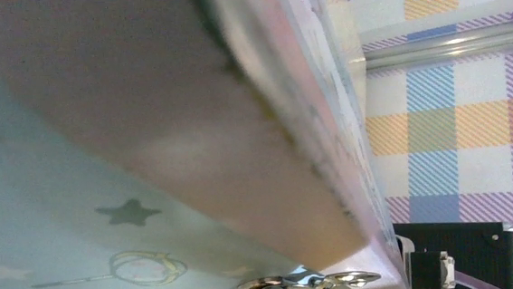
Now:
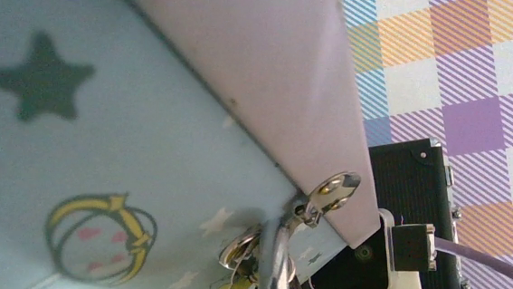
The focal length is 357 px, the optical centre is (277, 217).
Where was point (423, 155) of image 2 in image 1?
[495, 237]
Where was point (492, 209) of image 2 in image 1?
out of view
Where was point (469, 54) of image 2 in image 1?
out of view
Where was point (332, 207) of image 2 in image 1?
moved
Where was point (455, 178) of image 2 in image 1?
out of view
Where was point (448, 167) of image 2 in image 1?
out of view
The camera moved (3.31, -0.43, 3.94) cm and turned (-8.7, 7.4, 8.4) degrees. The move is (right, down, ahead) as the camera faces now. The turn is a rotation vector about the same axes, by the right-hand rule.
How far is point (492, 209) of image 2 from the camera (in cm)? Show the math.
In image 1: out of view, so can't triangulate
Depth by eye ≈ 58.6 cm
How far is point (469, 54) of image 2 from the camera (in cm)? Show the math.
In image 1: out of view, so can't triangulate
Depth by eye ≈ 59.9 cm
